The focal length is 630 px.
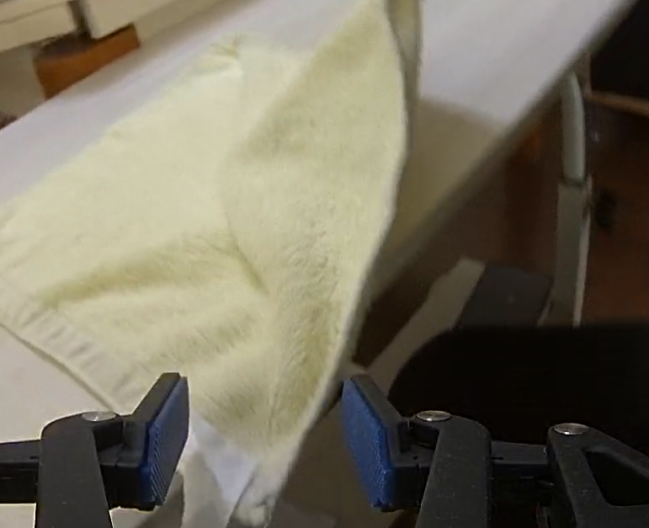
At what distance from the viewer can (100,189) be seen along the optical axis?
33.8 cm

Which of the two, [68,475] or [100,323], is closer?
[68,475]

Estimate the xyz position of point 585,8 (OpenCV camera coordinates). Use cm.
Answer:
(19.5, -18.3, 40.7)

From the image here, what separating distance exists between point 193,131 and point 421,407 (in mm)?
226

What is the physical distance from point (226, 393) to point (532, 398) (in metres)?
0.226

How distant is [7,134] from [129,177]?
20.1 centimetres

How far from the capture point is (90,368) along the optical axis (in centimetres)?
22.7

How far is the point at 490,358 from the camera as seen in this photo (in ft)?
1.321

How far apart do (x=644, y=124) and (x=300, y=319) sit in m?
1.475

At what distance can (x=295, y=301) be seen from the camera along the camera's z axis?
0.219m

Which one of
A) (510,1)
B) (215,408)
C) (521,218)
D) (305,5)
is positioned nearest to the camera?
(215,408)

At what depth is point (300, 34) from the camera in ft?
1.546

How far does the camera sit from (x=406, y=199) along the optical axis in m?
0.270

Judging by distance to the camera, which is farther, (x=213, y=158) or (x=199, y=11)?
(x=199, y=11)

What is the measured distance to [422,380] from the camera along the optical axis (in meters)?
0.416

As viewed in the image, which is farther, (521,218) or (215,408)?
(521,218)

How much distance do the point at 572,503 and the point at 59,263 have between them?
27.2cm

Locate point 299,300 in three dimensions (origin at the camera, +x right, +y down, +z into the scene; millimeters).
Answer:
(-9, 12, 218)

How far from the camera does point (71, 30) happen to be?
1.655ft

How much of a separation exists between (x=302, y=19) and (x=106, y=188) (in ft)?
0.828

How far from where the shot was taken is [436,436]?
4.03 inches

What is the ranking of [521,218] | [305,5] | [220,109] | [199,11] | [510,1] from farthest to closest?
[521,218], [199,11], [305,5], [510,1], [220,109]

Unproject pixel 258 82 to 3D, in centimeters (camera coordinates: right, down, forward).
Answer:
(-4.1, -11.7, 39.5)
